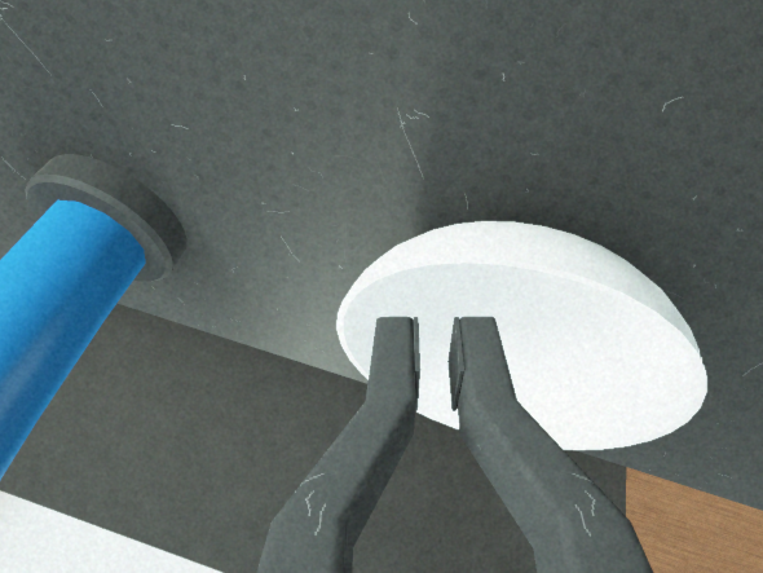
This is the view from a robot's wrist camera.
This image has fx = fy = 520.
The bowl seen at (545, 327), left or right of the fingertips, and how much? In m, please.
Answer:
0.071 m right
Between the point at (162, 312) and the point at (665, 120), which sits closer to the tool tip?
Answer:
the point at (665, 120)
